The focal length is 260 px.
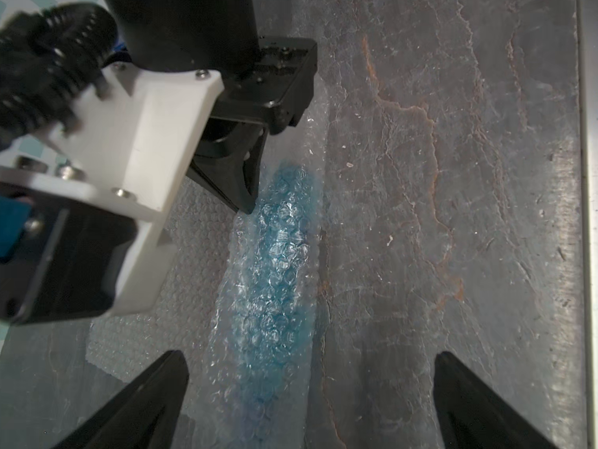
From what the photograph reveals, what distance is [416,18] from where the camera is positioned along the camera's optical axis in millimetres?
239

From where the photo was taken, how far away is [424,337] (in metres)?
0.185

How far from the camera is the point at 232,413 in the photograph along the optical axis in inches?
9.32

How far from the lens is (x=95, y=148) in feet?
0.296

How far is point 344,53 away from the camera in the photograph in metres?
0.266

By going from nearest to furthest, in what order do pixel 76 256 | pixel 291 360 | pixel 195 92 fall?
pixel 76 256 → pixel 195 92 → pixel 291 360

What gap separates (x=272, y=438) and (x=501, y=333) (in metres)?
0.186

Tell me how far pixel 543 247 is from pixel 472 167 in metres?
0.067

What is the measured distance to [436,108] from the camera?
21.4 centimetres

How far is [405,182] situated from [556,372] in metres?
0.144

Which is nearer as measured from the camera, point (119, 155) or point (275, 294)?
point (119, 155)

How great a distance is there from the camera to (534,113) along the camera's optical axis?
18.2cm

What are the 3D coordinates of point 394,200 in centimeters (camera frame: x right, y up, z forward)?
(7.9, 1.9, 21.3)

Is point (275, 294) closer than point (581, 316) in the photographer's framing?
No

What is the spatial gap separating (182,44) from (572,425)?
264mm

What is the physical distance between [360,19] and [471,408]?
1.030 ft

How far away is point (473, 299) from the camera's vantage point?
0.579 ft

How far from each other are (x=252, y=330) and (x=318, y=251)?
9.1 centimetres

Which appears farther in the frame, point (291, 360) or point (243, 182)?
point (291, 360)

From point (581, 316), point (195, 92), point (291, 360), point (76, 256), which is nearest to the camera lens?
point (76, 256)

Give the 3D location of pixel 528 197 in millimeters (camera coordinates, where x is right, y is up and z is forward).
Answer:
(157, 17, 174)

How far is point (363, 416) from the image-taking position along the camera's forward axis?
0.629 ft

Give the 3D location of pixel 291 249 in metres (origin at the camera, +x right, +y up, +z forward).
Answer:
(-0.006, -0.022, 0.245)
